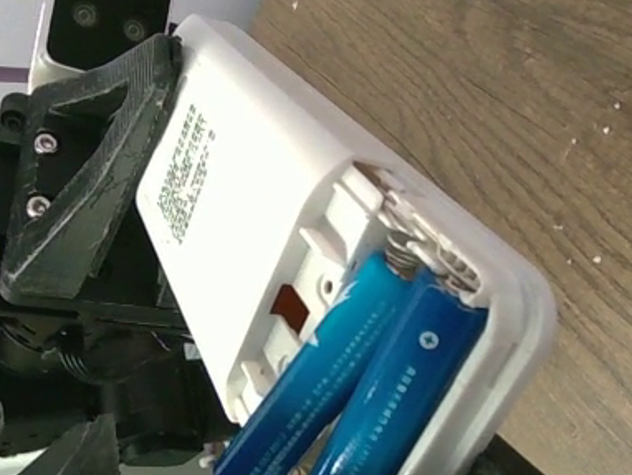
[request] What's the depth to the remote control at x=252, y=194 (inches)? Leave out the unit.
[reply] 4.5
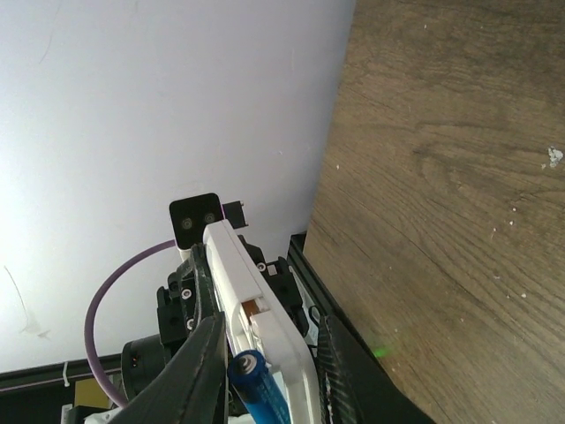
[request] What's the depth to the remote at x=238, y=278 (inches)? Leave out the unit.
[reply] 5.2
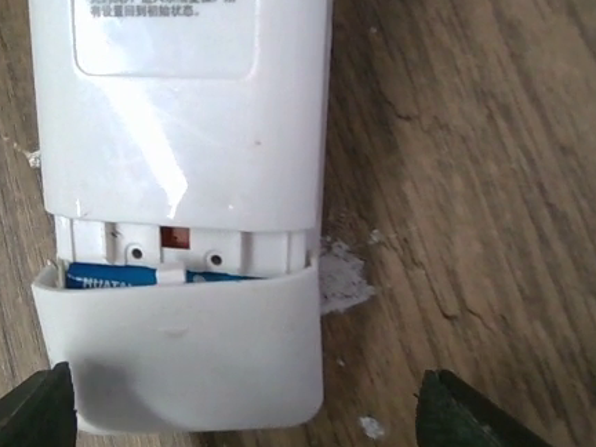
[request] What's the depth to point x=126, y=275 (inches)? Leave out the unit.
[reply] 3.9
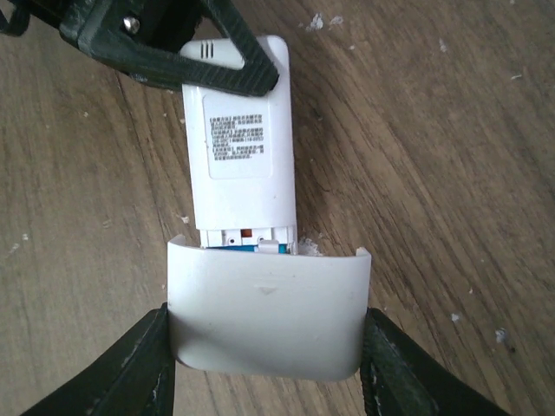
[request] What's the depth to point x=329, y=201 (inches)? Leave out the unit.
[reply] 8.1
